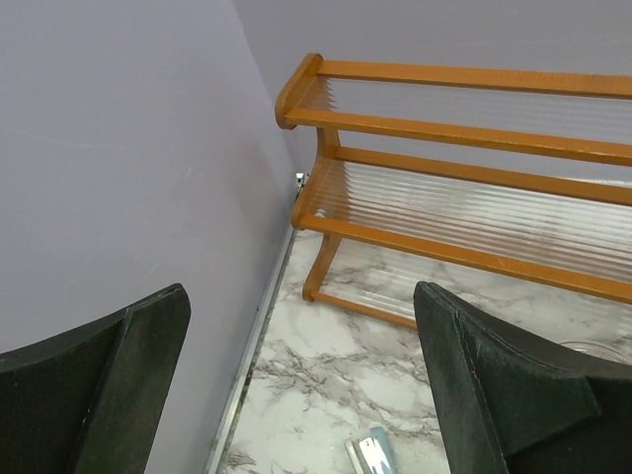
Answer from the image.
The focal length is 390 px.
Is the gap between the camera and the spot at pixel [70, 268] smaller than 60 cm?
yes
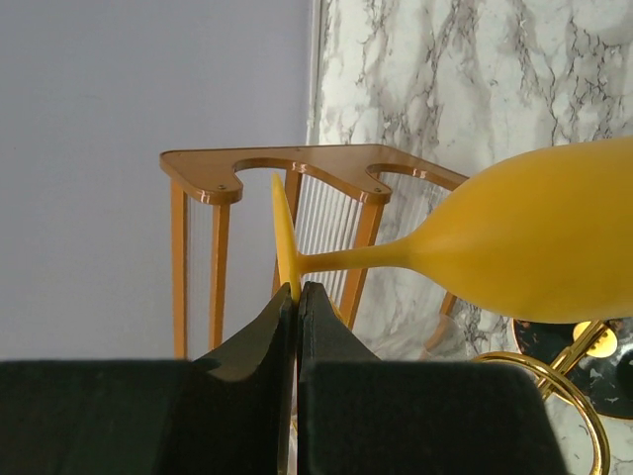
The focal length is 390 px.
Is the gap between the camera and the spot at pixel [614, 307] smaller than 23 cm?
yes
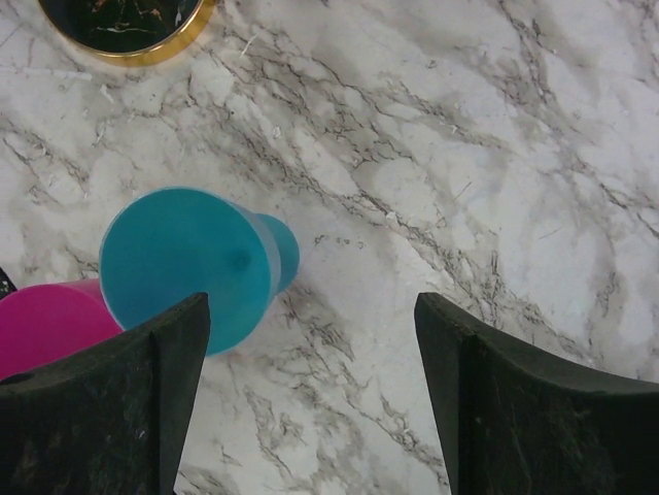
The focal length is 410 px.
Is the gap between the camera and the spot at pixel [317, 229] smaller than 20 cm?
no
